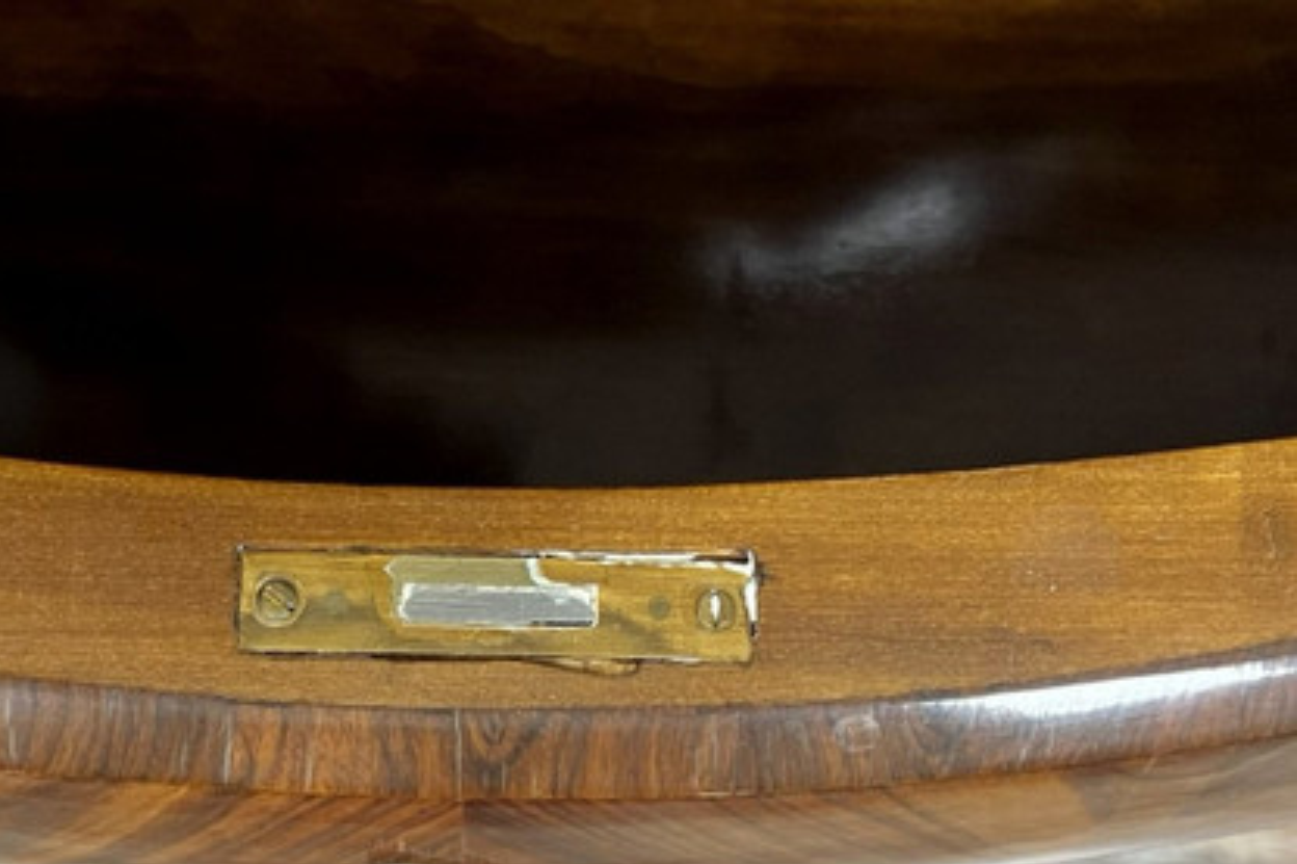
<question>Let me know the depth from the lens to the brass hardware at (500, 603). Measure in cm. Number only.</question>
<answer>42.7</answer>
